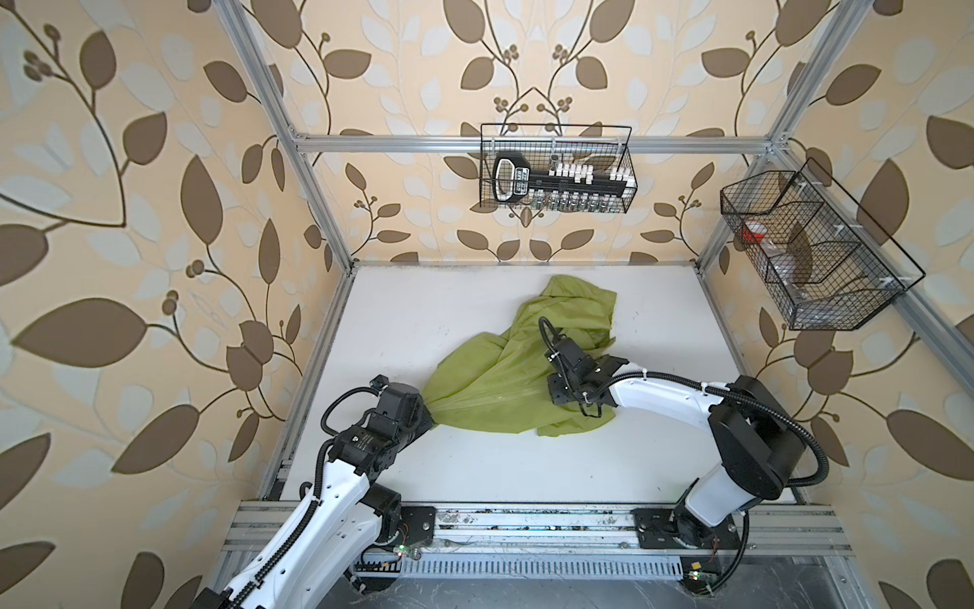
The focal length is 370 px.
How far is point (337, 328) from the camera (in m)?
1.091
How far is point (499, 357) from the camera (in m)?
0.940
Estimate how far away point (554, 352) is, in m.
0.706
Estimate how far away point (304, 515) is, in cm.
48.2
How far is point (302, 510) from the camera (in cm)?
48.5
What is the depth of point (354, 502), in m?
0.532
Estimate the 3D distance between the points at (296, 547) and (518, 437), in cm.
49.9
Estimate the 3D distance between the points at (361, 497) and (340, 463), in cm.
6.0
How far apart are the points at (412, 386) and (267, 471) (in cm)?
50.4
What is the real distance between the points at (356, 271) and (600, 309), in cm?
78.1
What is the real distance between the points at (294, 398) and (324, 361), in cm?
11.7
